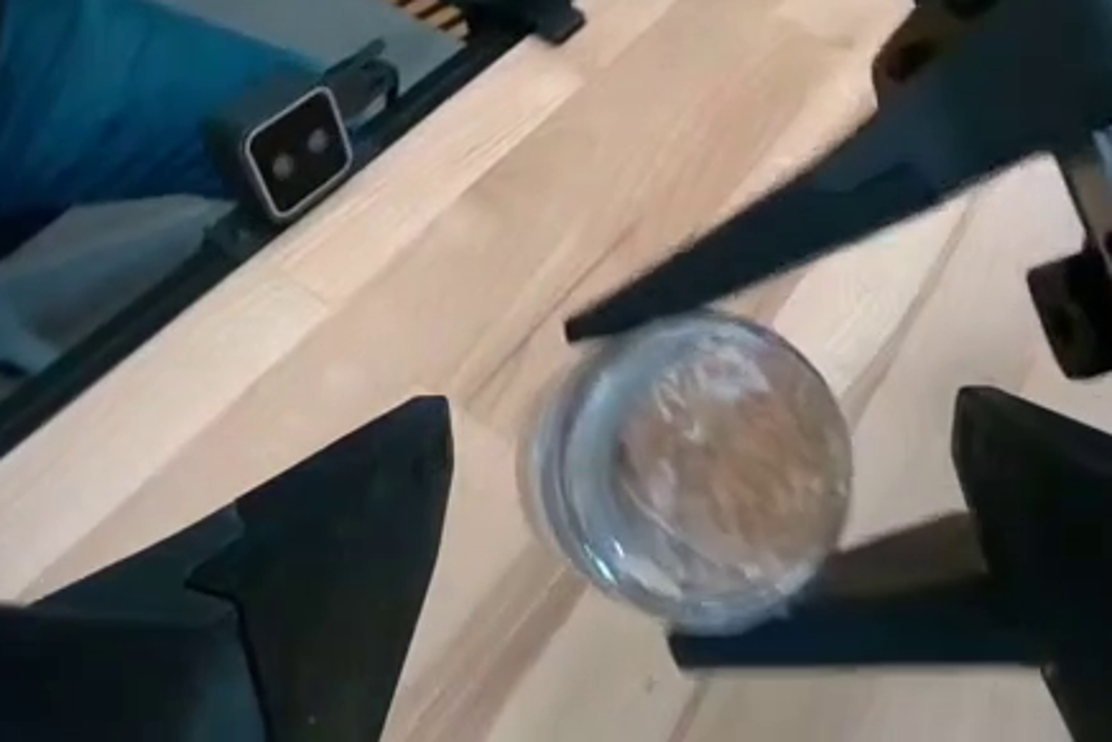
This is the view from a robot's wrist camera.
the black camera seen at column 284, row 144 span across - 51 mm
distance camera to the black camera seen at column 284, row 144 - 312 mm
